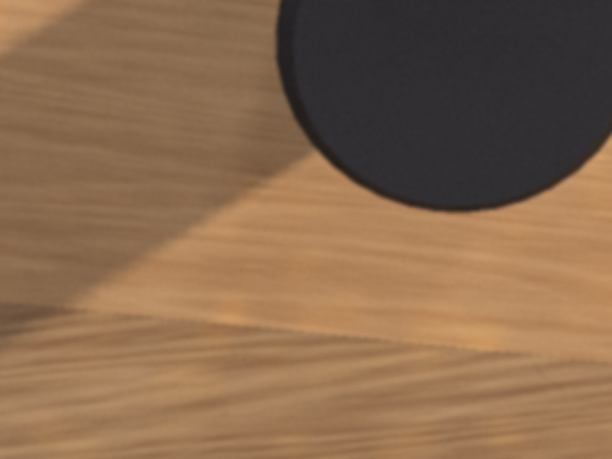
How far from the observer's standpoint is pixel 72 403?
1.278 feet

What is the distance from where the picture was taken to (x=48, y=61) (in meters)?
0.319

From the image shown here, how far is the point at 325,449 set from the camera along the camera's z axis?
15.36 inches

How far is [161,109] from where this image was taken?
323 millimetres

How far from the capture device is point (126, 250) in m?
0.352

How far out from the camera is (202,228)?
13.55 inches

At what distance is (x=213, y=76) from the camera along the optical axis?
1.035 ft

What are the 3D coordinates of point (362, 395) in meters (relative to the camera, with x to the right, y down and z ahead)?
(0.022, 0.062, 0.375)

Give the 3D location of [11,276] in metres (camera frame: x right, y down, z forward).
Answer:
(-0.101, 0.015, 0.362)

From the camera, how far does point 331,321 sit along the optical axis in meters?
0.359
